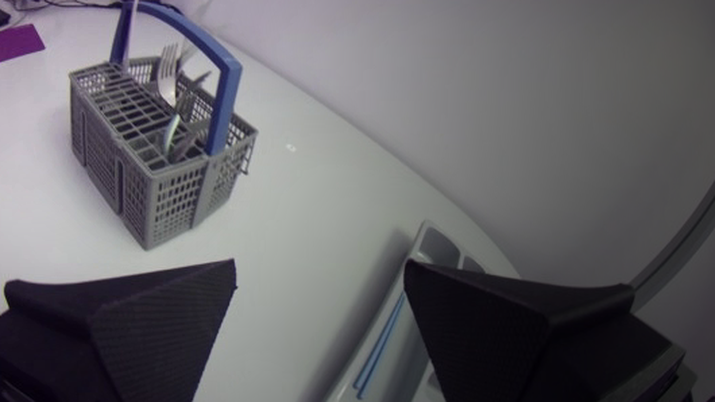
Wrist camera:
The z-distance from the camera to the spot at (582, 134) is 580 millimeters.
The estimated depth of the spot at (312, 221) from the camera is 450 millimeters.
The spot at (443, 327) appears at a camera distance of 82 millimeters.
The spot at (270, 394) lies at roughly 244 millimeters from the camera.
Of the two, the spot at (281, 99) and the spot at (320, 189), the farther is the spot at (281, 99).
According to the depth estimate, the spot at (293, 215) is 438 millimeters from the camera.
